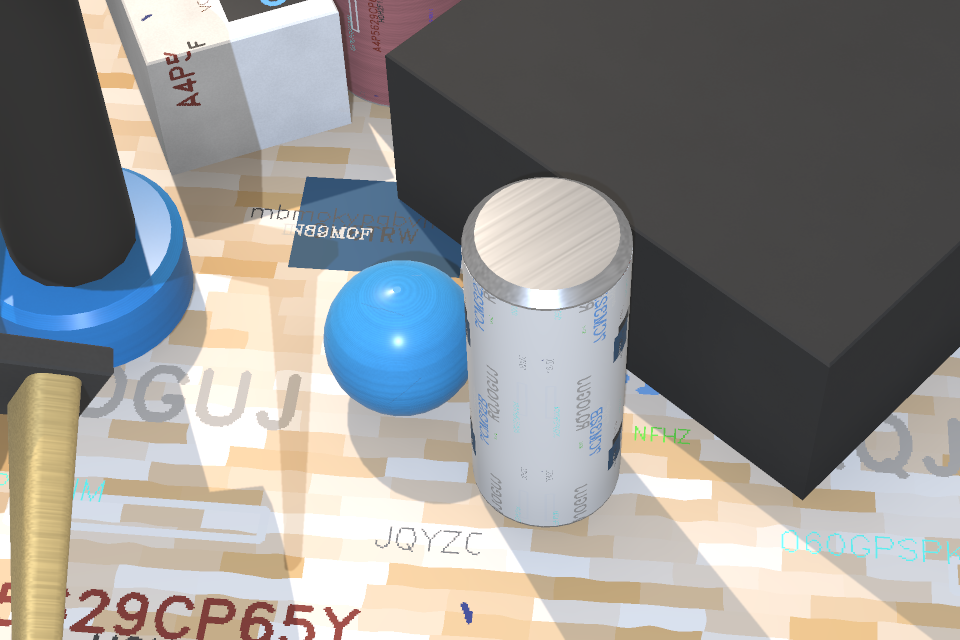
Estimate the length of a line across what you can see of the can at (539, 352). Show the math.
Physical span ≈ 5.1 cm
Endpoints: (467, 352), (626, 352)
Apparent span = 626 - 467 = 159 px
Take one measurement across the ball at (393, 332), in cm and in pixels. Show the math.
Physical span ≈ 5.5 cm
Endpoints: (390, 261), (398, 415)
Apparent span = √((398 - 390)² + (415 - 261)²) = 154 px
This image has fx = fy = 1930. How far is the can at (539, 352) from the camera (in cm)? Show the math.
Depth = focal length × physical span / apparent span = 1930 × 5.1 / 159 = 61.9 cm
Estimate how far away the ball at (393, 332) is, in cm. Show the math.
Depth = focal length × physical span / apparent span = 1930 × 5.5 / 154 = 68.9 cm
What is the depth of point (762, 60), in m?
0.706
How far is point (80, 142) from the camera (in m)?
0.661
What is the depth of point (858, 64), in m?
0.704
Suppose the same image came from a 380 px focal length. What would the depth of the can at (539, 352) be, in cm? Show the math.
Depth = focal length × physical span / apparent span = 380 × 5.1 / 159 = 12.2 cm
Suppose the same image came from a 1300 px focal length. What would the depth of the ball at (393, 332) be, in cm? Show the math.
Depth = focal length × physical span / apparent span = 1300 × 5.5 / 154 = 46.4 cm
